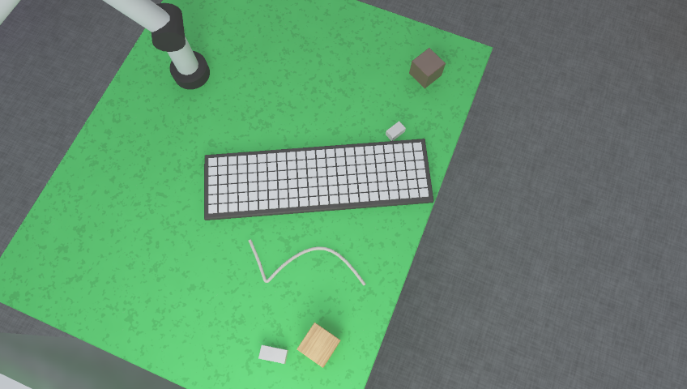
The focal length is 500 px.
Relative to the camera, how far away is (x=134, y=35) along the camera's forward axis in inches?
78.33

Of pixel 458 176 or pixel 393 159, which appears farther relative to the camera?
pixel 458 176

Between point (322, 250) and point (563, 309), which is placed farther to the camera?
point (563, 309)

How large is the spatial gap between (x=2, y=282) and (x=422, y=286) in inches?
46.50

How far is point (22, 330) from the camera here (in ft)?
5.39

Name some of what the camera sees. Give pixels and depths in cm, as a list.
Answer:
- block [273,354]: 86.2 cm
- keyboard [316,179]: 96.5 cm

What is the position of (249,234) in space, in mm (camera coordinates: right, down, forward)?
(-177, 75, 950)

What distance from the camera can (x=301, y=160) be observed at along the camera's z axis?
3.218ft

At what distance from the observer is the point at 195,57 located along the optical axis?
100.4 cm

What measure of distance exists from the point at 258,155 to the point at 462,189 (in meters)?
1.00

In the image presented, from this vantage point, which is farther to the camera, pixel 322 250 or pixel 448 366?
pixel 448 366

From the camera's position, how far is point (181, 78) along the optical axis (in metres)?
1.01

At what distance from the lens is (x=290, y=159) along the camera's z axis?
97.8 cm

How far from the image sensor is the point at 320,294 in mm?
915

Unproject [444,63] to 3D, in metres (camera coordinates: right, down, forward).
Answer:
(0.201, -0.261, 1.008)

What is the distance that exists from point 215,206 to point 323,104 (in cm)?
29.9

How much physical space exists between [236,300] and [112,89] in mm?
515

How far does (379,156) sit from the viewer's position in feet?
3.22
